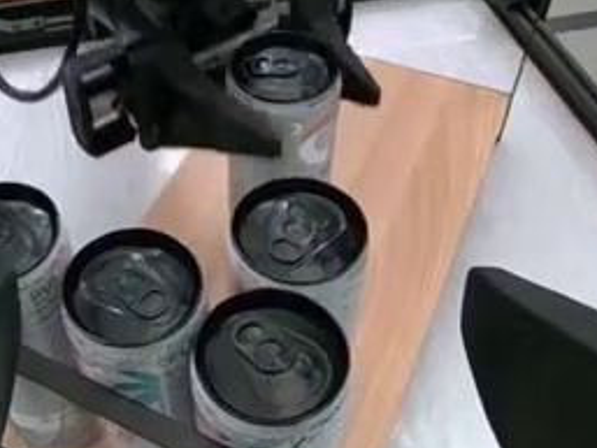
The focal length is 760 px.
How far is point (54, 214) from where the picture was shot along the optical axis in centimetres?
30.1

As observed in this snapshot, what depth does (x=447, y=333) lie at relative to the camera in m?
0.513

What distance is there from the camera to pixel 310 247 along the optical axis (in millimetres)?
302

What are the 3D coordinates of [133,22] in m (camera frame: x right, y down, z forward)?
(-0.091, -0.112, 0.403)

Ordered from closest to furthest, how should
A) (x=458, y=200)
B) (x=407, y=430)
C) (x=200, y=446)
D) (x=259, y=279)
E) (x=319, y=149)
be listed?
(x=200, y=446) < (x=259, y=279) < (x=319, y=149) < (x=407, y=430) < (x=458, y=200)

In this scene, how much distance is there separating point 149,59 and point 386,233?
210 mm

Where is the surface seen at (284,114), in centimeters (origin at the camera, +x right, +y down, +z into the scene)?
(-0.7, -5.1, 35.5)

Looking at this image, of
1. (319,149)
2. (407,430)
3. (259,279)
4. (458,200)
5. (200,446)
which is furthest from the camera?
(458,200)

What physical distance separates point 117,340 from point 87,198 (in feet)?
1.076

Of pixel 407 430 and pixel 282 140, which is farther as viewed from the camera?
pixel 407 430

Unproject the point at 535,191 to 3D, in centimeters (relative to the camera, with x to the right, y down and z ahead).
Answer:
(17.4, -2.5, 59.9)

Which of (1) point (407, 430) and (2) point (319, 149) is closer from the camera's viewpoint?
(2) point (319, 149)

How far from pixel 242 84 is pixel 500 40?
421 millimetres

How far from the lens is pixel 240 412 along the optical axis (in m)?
0.254

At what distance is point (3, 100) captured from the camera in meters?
0.649

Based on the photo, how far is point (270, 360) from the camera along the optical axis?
268 millimetres

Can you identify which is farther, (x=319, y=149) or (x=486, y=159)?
(x=486, y=159)

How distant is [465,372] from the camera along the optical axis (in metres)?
0.495

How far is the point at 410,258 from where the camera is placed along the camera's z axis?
489 mm

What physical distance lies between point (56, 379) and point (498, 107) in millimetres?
411

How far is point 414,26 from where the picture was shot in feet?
2.412

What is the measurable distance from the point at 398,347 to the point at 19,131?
1.229 feet

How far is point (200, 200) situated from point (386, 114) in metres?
0.161
